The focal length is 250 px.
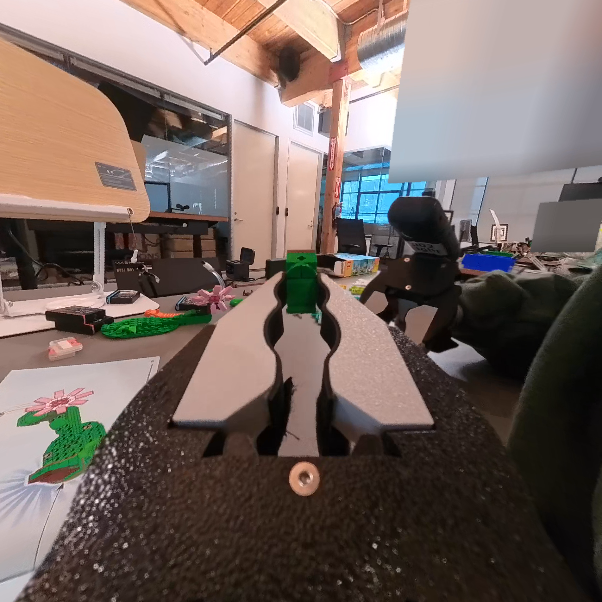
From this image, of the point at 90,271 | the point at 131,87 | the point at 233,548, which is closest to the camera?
the point at 233,548

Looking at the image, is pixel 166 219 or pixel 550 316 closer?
pixel 550 316

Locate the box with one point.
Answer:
(356,272)

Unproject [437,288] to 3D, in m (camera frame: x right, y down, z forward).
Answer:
(0.140, -0.012, 0.259)

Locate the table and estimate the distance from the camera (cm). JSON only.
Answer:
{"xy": [27, 351], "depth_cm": 29.6}

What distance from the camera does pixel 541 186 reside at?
4.799 metres

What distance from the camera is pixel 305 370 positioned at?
0.297 metres

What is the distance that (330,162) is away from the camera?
394.6 centimetres

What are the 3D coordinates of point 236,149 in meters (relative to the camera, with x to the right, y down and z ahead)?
(-1.041, -2.474, 4.188)

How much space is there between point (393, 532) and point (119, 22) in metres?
4.690

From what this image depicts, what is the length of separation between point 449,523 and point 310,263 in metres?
0.108

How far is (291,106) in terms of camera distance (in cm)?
450.3

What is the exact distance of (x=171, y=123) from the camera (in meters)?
3.513

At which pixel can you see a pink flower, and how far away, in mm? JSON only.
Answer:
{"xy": [213, 297], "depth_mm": 386}

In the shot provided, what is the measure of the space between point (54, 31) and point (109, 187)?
12.706ft

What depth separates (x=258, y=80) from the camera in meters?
4.092

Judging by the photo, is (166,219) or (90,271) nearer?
(166,219)

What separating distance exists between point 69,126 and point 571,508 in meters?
0.694

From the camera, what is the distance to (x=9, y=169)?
33.0 centimetres

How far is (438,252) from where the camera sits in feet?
0.889
